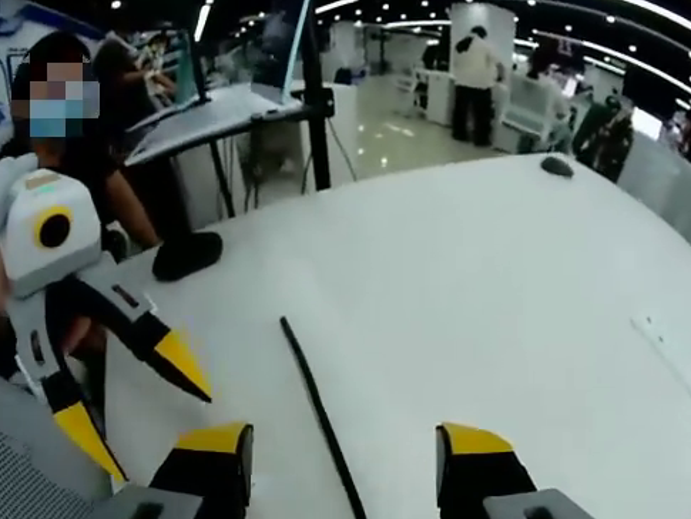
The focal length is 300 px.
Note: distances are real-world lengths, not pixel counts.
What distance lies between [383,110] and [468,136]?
1.554 meters

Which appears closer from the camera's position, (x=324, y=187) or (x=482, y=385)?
(x=482, y=385)

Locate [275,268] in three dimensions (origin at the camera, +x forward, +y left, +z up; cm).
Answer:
(33.9, 8.0, -1.0)

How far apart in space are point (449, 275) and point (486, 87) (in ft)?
10.571

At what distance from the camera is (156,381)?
0.221 m

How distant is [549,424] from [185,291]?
39.2 cm

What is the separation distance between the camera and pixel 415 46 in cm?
425.1

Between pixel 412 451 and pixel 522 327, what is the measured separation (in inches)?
6.66

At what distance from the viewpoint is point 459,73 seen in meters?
2.693

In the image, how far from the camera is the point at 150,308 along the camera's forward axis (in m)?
0.166

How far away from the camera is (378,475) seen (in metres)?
0.167

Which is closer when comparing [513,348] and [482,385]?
[482,385]

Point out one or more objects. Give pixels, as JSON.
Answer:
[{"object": "cable", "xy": [331, 442]}]

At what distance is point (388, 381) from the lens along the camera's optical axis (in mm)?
228

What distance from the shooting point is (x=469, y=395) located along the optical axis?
21.2 centimetres

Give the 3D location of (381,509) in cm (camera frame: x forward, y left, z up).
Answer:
(14.7, -2.6, -16.3)

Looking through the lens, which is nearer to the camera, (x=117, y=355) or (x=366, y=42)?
(x=117, y=355)

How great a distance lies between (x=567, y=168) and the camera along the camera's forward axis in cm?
60.0
